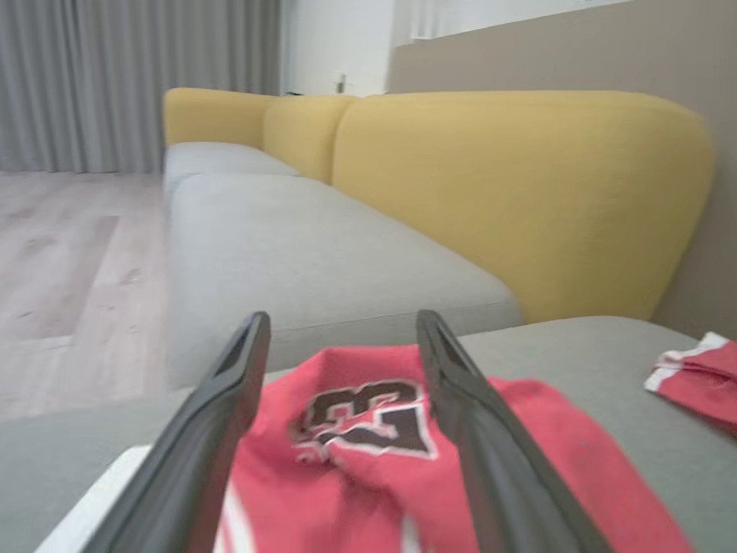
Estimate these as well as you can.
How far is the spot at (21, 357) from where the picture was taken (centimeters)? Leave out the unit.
79.4
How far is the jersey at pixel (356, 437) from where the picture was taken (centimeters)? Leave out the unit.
20.2
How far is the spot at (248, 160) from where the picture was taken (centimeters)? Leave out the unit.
174.7
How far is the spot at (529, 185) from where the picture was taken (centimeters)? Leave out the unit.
71.0
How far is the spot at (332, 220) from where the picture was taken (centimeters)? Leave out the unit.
84.0
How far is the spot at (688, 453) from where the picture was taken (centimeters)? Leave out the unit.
28.4
